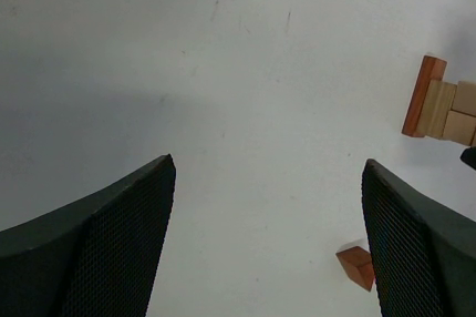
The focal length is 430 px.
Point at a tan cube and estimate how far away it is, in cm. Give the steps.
Location: (462, 126)
Opposite edges: (446, 124), (475, 132)
Apparent span = √((475 - 446)² + (132 - 124)²) = 30 px
Real span ≈ 2.8 cm
Distance from the camera = focal length × real span / apparent span = 430 × 2.8 / 30 = 40.1 cm
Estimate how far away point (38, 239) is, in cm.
7.7
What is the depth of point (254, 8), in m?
0.287
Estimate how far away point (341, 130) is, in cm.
39.6
